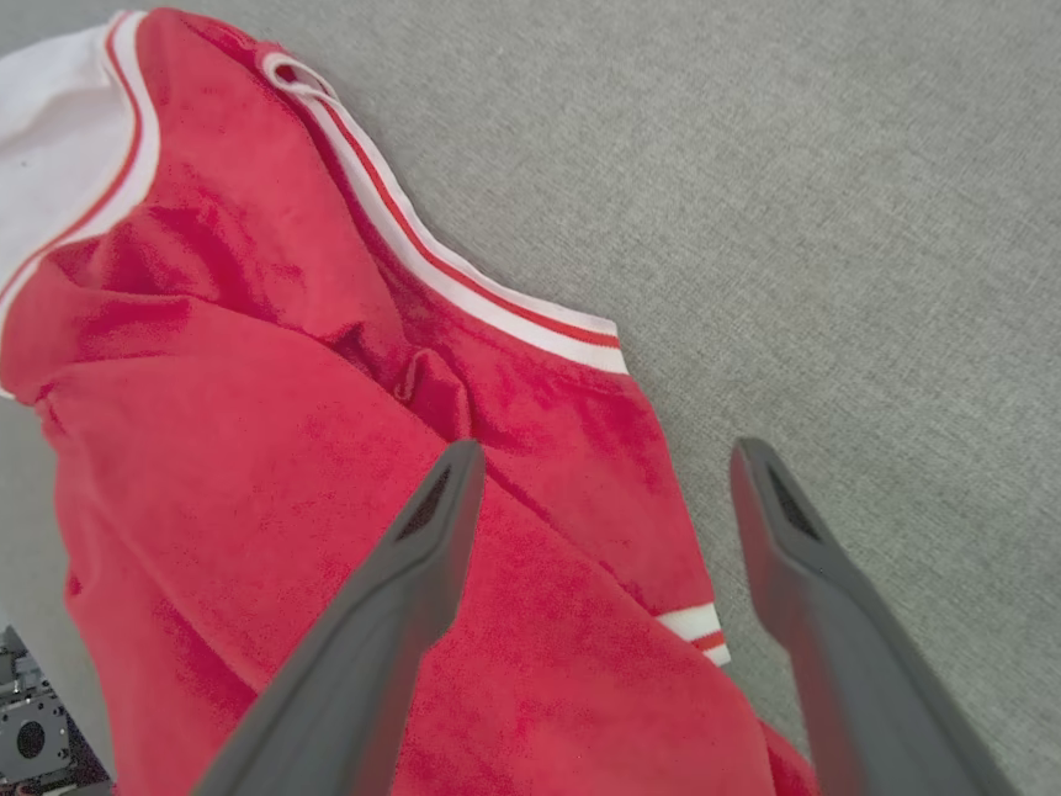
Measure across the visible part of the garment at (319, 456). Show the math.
Actual size ~ 15.5 cm
Edge pixels: (68, 551), (617, 344)
Size in the image = sqrt((617 - 68)**2 + (551 - 344)**2) = 587 px
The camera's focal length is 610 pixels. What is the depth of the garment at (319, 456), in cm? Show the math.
Depth = focal length * actual size / size in the image = 610 * 15.5 / 587 = 16.1 cm
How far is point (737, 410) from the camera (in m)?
0.18
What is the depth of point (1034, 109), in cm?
20.3
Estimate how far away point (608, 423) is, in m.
0.18
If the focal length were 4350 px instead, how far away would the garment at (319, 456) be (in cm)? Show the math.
Depth = focal length * actual size / size in the image = 4350 * 15.5 / 587 = 114.9 cm
